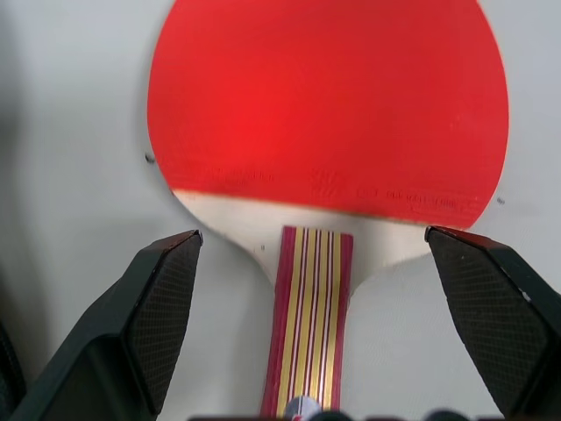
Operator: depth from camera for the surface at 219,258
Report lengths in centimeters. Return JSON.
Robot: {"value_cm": 13.2}
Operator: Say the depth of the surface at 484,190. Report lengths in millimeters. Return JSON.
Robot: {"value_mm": 137}
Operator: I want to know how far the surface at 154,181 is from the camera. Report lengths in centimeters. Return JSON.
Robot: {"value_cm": 13.9}
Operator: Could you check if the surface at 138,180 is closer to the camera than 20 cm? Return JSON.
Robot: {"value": true}
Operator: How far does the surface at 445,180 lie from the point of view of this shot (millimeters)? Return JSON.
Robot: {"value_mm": 136}
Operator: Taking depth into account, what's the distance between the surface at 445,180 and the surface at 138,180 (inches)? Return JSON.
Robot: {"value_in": 4.8}
